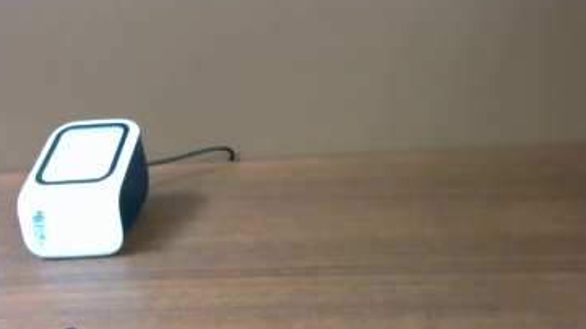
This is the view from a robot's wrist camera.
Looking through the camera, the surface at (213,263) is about 0.459 m away.
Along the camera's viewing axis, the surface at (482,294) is 0.383 m out.
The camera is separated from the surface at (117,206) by 0.473 m.
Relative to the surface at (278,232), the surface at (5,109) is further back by 0.157 m.
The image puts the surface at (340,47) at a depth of 0.587 m.
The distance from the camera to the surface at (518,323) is 0.352 m.
